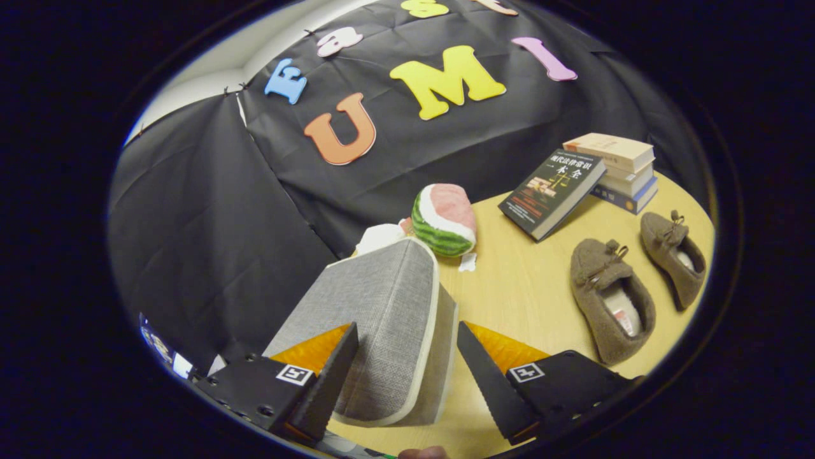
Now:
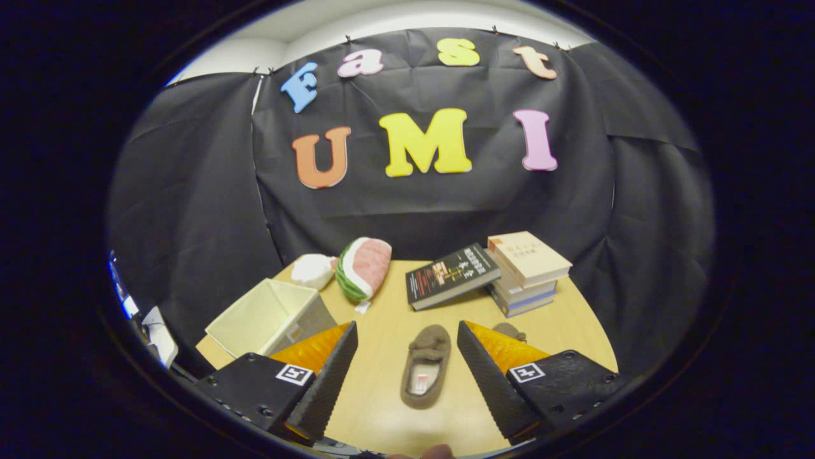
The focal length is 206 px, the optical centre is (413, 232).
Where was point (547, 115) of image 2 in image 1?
[537, 39]
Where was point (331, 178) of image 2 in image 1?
[362, 145]
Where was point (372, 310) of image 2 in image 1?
[482, 262]
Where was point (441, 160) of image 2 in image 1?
[473, 89]
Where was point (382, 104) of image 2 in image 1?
[383, 61]
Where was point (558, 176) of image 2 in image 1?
[582, 85]
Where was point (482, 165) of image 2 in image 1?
[514, 85]
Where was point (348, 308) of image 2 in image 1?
[450, 272]
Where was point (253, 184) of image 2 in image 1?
[278, 189]
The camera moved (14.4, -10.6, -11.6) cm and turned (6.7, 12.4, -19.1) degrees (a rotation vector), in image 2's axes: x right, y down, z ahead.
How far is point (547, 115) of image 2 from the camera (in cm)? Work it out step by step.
Match in image 1: (537, 39)
Lens distortion: too large to triangulate
Depth by eye ~ 58.3 cm
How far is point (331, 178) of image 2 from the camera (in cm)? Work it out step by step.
Match in image 1: (362, 145)
Lens distortion: too large to triangulate
Depth by eye ~ 86.0 cm
